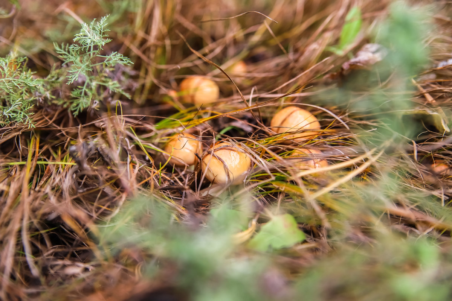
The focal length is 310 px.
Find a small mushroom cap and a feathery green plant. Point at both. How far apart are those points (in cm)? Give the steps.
Small mushroom cap: pixel (295, 123), depth ≈ 22.2 cm
Feathery green plant: pixel (90, 66), depth ≈ 21.2 cm
Gap across the image ≈ 14.7 cm
Depth gap = 22.2 - 21.2 = 1.0 cm
Straight-line distance = sqrt(gap across the image^2 + depth gap^2) = sqrt(14.7^2 + 1.0^2) = 14.7 cm
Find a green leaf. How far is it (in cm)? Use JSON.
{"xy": [278, 234], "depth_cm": 17.1}
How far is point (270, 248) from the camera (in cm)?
17.0
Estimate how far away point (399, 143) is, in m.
0.215
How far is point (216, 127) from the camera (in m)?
0.248
